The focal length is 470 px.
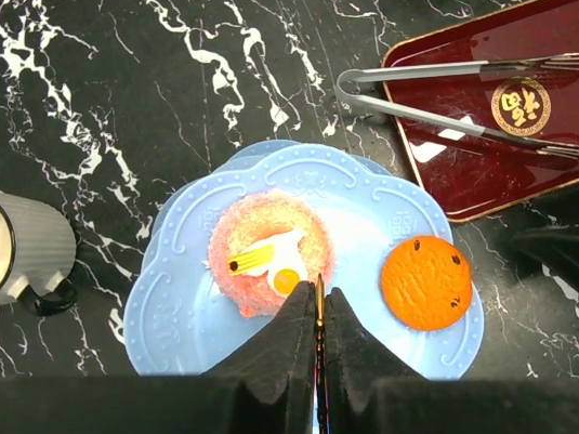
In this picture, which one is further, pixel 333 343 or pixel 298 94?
pixel 298 94

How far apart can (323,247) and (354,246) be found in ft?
0.090

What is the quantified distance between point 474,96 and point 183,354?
34.9cm

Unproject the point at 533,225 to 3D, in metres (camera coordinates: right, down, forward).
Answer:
(0.224, 0.008, 0.412)

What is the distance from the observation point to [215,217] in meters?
0.208

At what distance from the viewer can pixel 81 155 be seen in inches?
17.18

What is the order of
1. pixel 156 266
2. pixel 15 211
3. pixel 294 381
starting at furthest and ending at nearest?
pixel 15 211 → pixel 156 266 → pixel 294 381

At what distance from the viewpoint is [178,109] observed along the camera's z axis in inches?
17.15

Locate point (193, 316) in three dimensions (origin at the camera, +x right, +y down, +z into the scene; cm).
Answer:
(-4.2, 4.4, 20.8)

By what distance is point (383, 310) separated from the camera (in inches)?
8.45

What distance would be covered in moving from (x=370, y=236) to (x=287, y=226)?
0.047 meters

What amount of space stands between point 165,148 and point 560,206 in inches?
13.69

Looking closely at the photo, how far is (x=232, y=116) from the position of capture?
433mm

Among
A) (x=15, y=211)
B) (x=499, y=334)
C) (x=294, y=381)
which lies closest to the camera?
(x=294, y=381)

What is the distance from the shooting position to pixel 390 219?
21.4cm

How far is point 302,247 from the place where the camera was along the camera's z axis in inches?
7.40

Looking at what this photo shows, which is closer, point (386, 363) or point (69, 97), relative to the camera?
point (386, 363)

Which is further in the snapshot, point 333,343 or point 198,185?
point 198,185

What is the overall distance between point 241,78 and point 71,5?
0.169 meters

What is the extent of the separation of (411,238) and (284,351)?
0.132 meters

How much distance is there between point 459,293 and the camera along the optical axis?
0.201 m

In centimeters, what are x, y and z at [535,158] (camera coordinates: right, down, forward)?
(22.6, -5.4, 41.4)

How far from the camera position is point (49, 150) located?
1.437ft
